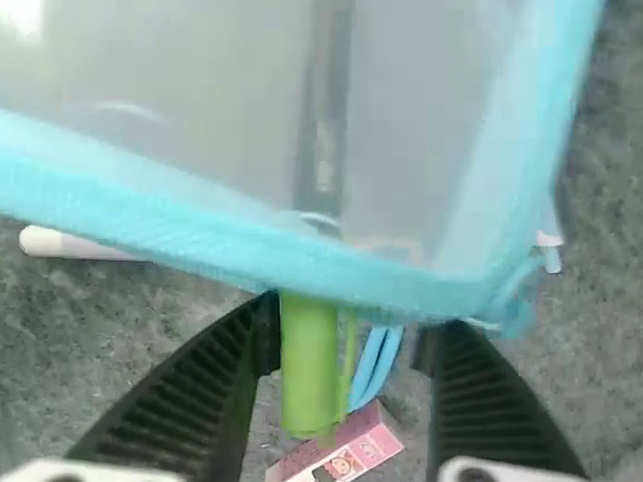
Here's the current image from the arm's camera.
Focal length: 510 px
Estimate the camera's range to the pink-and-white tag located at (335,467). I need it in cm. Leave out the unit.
20.6
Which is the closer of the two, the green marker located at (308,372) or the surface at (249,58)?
green marker located at (308,372)
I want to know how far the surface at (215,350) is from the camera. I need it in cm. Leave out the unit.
10.7
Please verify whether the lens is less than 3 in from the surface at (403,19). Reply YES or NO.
NO
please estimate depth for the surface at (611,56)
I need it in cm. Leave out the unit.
17.1
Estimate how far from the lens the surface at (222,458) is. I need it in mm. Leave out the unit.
89
